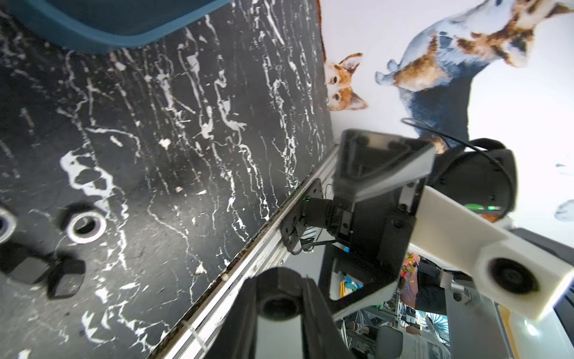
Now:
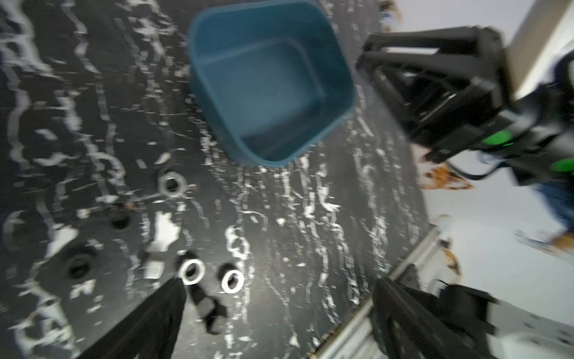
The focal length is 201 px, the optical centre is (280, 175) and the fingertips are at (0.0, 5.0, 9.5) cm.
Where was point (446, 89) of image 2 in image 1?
out of view
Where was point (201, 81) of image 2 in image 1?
out of view
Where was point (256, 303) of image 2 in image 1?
[140, 244]
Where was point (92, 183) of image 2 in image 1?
out of view
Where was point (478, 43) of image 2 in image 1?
out of view
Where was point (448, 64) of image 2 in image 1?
out of view
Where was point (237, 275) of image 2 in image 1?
[94, 217]
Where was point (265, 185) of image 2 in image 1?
[126, 91]
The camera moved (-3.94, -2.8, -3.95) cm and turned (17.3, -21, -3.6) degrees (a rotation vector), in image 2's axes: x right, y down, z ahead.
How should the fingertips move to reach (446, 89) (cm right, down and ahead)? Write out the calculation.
Match in image 1: out of view, so can't triangulate
Depth ≈ 17.3 cm
Right of the camera ≈ 14.4 cm
Down from the camera ≈ -7.0 cm
From the fingertips = (right, down, depth) - fingertips = (14.4, -7.0, 17.3) - (0.0, 5.0, 9.5) = (14.4, -12.0, 7.8) cm
Between the fingers? no
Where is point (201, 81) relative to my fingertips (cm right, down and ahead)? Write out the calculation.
Match in image 1: out of view, so can't triangulate
Depth ≈ 18.0 cm
Right of the camera ≈ -7.1 cm
Down from the camera ≈ -7.9 cm
From the fingertips = (right, down, depth) - fingertips = (-7.1, -7.9, 18.0) - (0.0, 5.0, 9.5) = (-7.1, -12.9, 8.5) cm
Between the fingers? no
